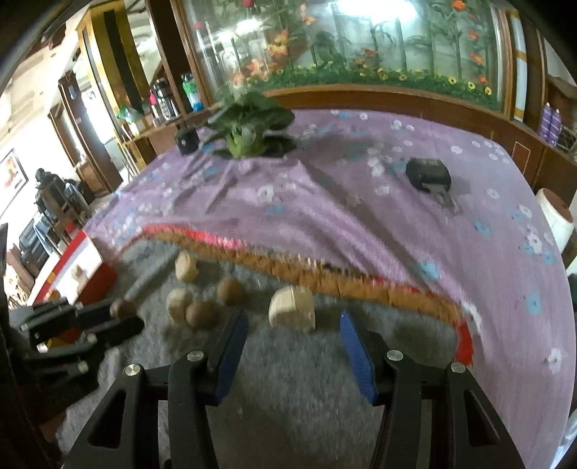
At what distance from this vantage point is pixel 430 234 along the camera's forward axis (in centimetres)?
17.7

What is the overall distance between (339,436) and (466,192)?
28.4 cm

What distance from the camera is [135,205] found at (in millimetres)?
351

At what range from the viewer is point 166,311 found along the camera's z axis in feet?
0.571

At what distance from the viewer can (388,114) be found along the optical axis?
400mm

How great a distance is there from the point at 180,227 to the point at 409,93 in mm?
1122

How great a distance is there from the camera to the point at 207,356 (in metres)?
0.073

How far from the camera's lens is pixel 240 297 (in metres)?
0.156

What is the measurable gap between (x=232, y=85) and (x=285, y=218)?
1375 millimetres

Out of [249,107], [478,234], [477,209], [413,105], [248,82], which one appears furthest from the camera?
[248,82]

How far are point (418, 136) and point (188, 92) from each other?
1.459 metres

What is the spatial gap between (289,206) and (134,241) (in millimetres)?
219

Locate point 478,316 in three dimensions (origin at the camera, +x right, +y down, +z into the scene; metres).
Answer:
(0.136, 0.044, 0.115)

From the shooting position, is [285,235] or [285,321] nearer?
[285,321]

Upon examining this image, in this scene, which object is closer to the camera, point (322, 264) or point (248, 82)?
point (322, 264)

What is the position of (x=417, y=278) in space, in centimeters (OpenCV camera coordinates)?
(9.6, 1.7, 15.0)

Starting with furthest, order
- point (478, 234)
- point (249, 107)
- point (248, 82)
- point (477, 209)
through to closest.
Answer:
point (248, 82) > point (249, 107) > point (477, 209) > point (478, 234)

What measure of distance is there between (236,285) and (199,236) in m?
0.098

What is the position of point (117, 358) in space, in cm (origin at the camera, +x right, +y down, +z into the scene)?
(-16.4, 9.6, 14.6)

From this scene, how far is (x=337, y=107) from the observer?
939 mm

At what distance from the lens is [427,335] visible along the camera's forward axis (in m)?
0.115

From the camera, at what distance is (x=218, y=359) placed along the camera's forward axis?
72 millimetres

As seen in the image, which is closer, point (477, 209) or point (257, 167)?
point (477, 209)
